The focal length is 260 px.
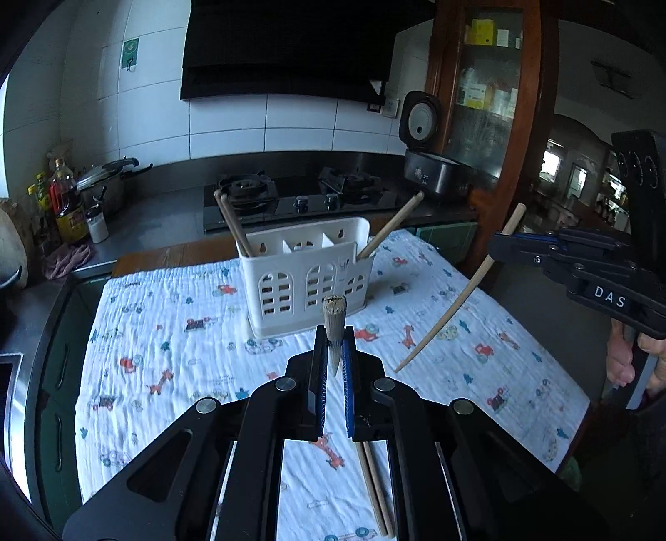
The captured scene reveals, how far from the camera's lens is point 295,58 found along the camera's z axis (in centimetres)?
73.5

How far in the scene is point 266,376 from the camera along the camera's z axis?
30.4 centimetres

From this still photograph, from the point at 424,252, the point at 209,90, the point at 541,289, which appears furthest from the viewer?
the point at 541,289

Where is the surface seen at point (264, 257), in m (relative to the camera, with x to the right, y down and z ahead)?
(-0.081, -0.013, 0.284)

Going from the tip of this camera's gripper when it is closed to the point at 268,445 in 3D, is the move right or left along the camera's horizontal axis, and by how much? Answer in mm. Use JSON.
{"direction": "left", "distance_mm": 17}

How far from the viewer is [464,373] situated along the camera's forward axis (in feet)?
1.09

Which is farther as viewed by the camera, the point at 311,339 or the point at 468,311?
the point at 468,311

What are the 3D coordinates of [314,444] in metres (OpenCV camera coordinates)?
(-0.024, 0.196, 0.238)

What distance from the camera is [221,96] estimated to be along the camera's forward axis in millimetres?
780

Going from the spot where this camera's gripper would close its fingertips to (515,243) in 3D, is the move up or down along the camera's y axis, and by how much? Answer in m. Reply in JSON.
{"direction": "up", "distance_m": 0.052}

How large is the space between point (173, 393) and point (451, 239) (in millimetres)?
1051

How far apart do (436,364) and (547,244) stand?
0.28 meters

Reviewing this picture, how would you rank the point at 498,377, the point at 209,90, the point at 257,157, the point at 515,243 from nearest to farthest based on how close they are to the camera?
the point at 515,243 < the point at 498,377 < the point at 209,90 < the point at 257,157

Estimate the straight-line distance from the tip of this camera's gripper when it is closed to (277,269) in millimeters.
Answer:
186

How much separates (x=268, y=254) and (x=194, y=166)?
822mm

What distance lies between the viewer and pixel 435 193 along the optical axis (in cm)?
101.6

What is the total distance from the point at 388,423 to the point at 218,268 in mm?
488

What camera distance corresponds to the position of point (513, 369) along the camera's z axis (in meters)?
0.33

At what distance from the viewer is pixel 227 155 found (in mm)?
920

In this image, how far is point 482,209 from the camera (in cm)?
104.2

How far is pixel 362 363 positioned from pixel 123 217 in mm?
976

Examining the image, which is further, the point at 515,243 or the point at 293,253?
the point at 293,253

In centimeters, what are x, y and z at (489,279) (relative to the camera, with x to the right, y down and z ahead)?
(83.4, 5.8, 122.3)

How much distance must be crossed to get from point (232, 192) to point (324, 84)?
0.61 meters

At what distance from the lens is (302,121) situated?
1.00 metres

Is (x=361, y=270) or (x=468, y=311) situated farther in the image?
(x=468, y=311)

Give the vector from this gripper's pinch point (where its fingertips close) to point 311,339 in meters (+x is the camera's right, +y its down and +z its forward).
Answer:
(-0.036, 0.069, 0.238)
